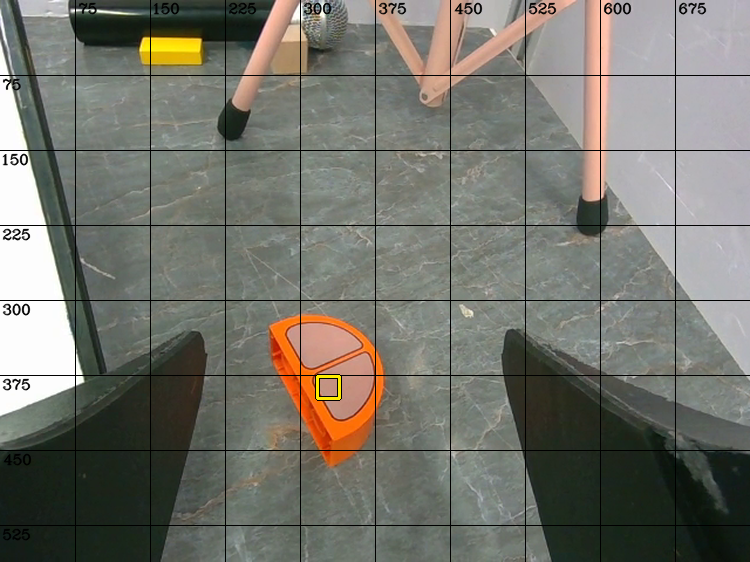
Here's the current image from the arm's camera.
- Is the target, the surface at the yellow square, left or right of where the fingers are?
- left
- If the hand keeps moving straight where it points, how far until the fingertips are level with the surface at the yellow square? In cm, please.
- 2.1 centimeters
